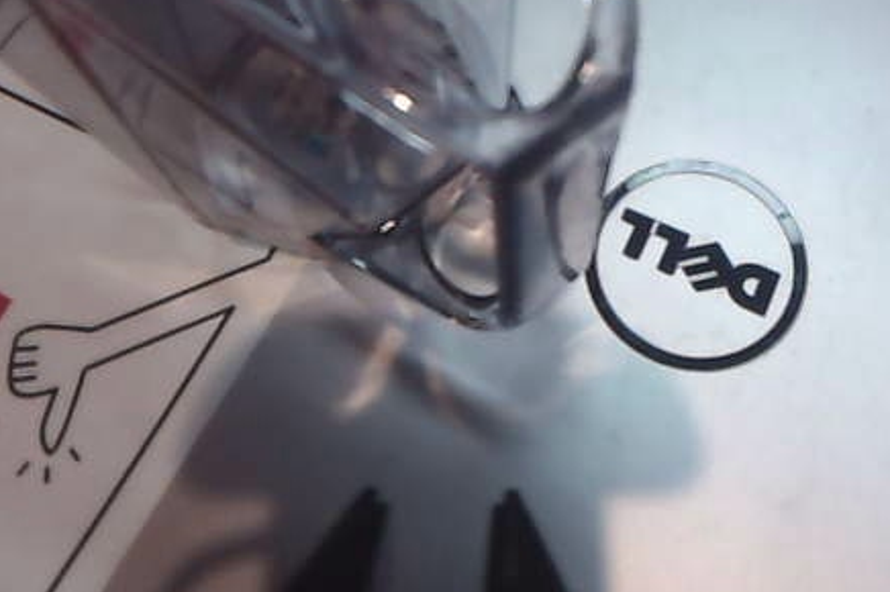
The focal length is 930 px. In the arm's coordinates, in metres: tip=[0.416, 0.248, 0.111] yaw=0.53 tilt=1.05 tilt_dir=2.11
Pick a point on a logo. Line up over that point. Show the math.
Logo: pixel (697, 264)
Spot straight below the gripper: (480, 577)
Error right in the image ~ 0.038 m
Error up in the image ~ 0.052 m
Image right, in the arm's axes = (cos(yaw), sin(yaw)) = (cos(0.53), sin(0.53)) = (0.863, 0.506)
Image up, in the arm's axes = (-sin(yaw), cos(yaw)) = (-0.506, 0.863)
Move = error right * image right + error up * image up = 0.038 * (0.863, 0.506) + 0.052 * (-0.506, 0.863) = (0.006, 0.064) m
Goal = tip + move = (0.416, 0.248) + (0.006, 0.064) = (0.422, 0.312) m
Distance to move = sqrt(0.006**2 + 0.064**2) = 0.064 m
Lined up to begin with (within 0.02 m)? 0.064 >= 0.02, so no
